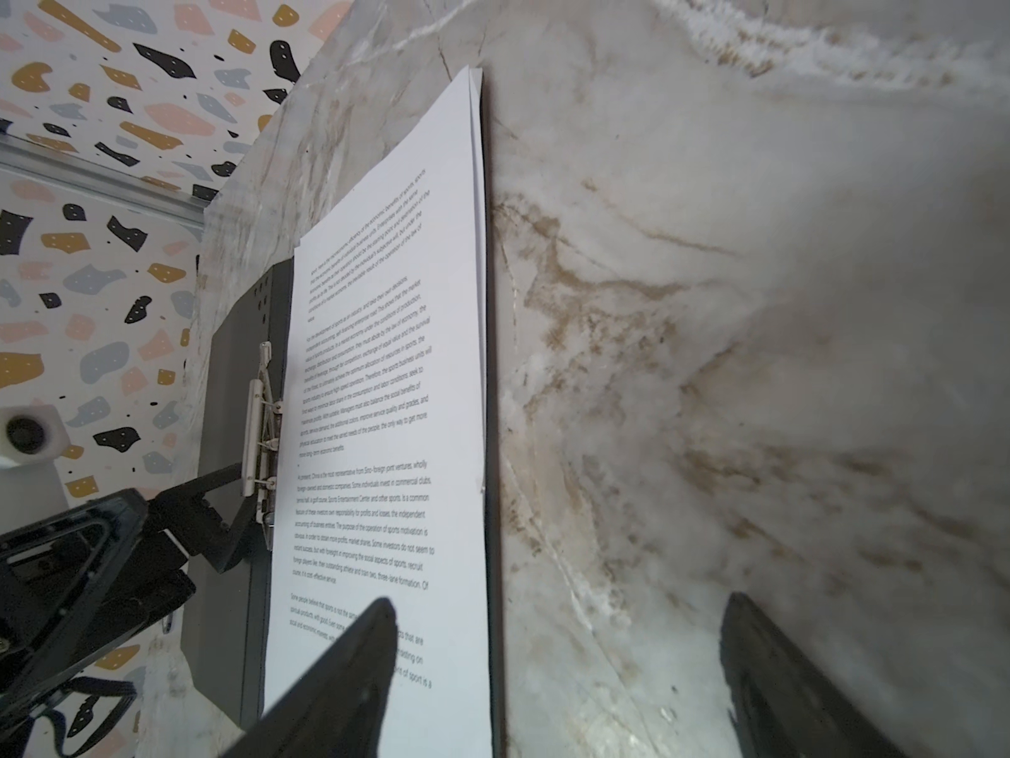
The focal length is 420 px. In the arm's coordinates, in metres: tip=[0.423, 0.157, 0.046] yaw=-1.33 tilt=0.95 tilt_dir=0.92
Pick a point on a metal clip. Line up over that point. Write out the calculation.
Metal clip: at (252, 433)
Going straight down, the gripper lands at: (623, 591)
Offset right in the image ≈ -0.259 m
Offset up in the image ≈ 0.054 m
Image right, in the arm's axes = (cos(yaw), sin(yaw)) = (cos(-1.33), sin(-1.33)) = (0.238, -0.971)
Image up, in the arm's axes = (-sin(yaw), cos(yaw)) = (0.971, 0.238)
Move = offset right × image right + offset up × image up = -0.259 × (0.238, -0.971) + 0.054 × (0.971, 0.238) = (-0.009, 0.264) m
Goal = tip + move = (0.423, 0.157) + (-0.009, 0.264) = (0.414, 0.421) m
Distance to move = √((-0.009)² + 0.264²) = 0.264 m
Lined up before the move (within 0.02 m)? 0.264 ≥ 0.02, so no
